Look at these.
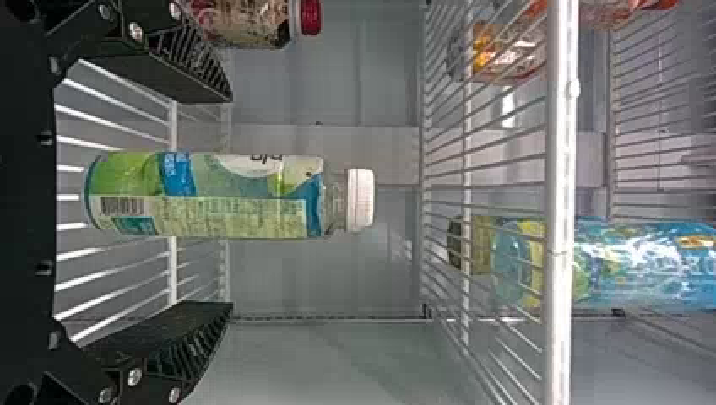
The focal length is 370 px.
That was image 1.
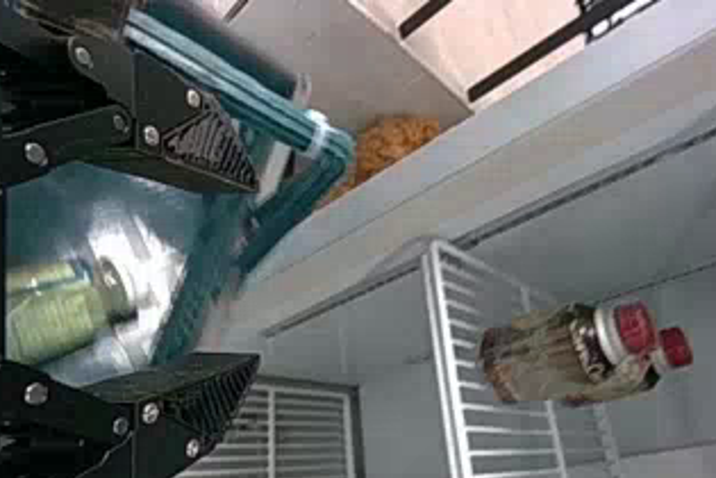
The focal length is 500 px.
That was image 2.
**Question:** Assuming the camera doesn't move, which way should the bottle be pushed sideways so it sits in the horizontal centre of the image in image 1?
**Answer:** Right

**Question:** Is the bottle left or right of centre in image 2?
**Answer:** Right

